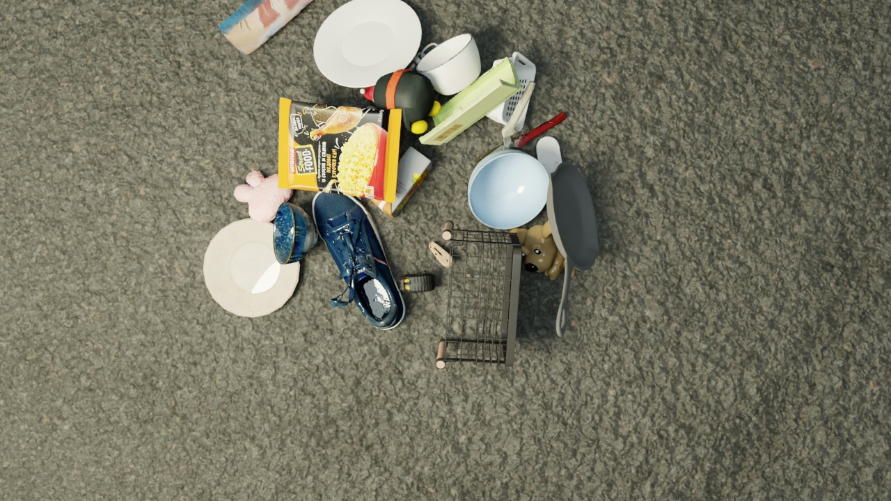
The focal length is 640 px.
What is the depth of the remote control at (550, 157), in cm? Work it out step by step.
Edges: (545, 136), (551, 173)
Physical size across the view ≈ 7.1 cm
Size in the image = √((551 − 545)² + (173 − 136)²) = 37 px
Depth = focal length × physical size / size in the image = 640 × 7.1 / 37 = 122.8 cm
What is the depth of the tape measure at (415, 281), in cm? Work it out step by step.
Edges: (400, 284), (435, 281)
Physical size across the view ≈ 6.5 cm
Size in the image = √((435 − 400)² + (284 − 281)²) = 35 px
Depth = focal length × physical size / size in the image = 640 × 6.5 / 35 = 118.9 cm
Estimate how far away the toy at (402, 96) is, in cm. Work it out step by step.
Edges: (366, 87), (427, 130)
Physical size across the view ≈ 13.1 cm
Size in the image = √((427 − 366)² + (130 − 87)²) = 75 px
Depth = focal length × physical size / size in the image = 640 × 13.1 / 75 = 111.8 cm
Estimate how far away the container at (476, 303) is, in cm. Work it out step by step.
Edges: (475, 229), (480, 363)
Physical size across the view ≈ 23.2 cm
Size in the image = √((480 − 475)² + (363 − 229)²) = 134 px
Depth = focal length × physical size / size in the image = 640 × 23.2 / 134 = 110.8 cm
